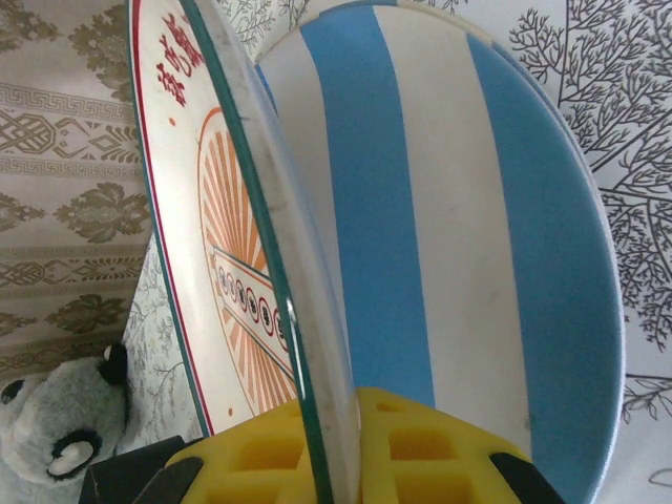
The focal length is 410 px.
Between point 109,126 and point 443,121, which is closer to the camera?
point 443,121

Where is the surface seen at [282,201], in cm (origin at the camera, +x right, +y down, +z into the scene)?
(-0.8, -0.7, 5.6)

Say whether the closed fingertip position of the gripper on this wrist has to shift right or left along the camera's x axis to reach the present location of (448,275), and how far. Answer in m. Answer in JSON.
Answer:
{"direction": "right", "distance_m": 0.031}

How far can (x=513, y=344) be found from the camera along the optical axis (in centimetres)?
10.5

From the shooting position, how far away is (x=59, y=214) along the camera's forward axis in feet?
1.05

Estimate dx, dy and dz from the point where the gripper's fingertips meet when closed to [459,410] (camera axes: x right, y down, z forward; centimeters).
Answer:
(3.4, 1.0, 2.5)

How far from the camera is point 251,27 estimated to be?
8.02 inches

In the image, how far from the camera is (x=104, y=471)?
0.730ft

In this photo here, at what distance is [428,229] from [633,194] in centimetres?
5.1

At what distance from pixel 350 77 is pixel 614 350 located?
107mm

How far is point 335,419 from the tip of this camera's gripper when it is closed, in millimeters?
39

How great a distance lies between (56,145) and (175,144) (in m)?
0.17

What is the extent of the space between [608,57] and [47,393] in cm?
45.1

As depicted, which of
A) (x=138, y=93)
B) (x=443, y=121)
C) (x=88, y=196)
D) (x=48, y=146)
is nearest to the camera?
(x=443, y=121)

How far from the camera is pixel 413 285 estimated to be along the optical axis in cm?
12.7

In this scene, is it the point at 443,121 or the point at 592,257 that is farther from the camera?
the point at 443,121

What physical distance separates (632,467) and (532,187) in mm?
69

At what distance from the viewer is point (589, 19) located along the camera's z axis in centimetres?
9.5

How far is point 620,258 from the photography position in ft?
0.31

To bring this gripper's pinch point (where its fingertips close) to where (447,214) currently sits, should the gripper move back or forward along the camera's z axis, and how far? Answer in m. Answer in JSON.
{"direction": "forward", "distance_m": 0.025}

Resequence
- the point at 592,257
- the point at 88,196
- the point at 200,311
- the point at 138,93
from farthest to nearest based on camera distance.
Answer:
the point at 88,196 > the point at 200,311 > the point at 138,93 > the point at 592,257

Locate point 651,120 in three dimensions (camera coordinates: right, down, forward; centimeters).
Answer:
(6.8, -2.9, 8.8)

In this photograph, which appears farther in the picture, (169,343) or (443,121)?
(169,343)

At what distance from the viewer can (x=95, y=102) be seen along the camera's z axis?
272mm

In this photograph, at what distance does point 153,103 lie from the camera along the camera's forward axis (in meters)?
0.16

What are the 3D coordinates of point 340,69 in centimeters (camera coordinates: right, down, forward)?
(0.1, -6.1, 13.6)

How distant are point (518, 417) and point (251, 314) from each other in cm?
9.7
